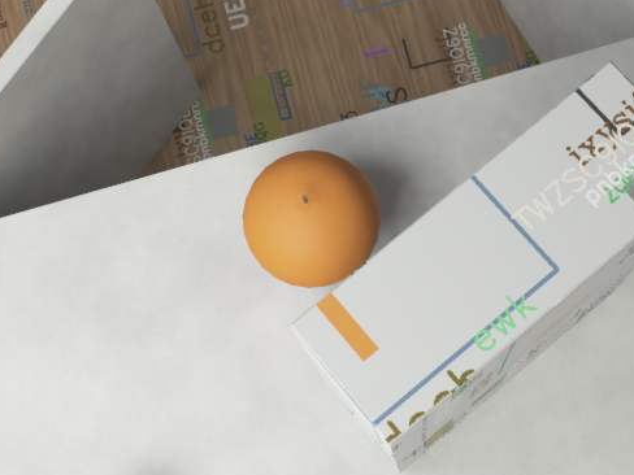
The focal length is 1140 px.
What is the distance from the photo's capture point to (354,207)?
60.0 cm

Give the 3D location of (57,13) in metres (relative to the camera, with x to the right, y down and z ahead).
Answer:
(-0.159, -0.138, 0.712)

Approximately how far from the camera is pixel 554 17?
2.850 ft

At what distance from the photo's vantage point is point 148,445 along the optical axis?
64.1cm

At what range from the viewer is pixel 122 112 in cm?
86.6

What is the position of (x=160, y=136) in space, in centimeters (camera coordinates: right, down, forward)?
(-12.9, -8.3, 95.4)

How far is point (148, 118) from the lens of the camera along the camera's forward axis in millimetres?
913

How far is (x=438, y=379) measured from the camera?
1.381 ft

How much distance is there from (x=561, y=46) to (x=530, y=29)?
5.7 cm

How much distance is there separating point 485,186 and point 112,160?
0.51 meters

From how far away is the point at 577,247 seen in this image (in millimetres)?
429

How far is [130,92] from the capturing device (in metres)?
0.86
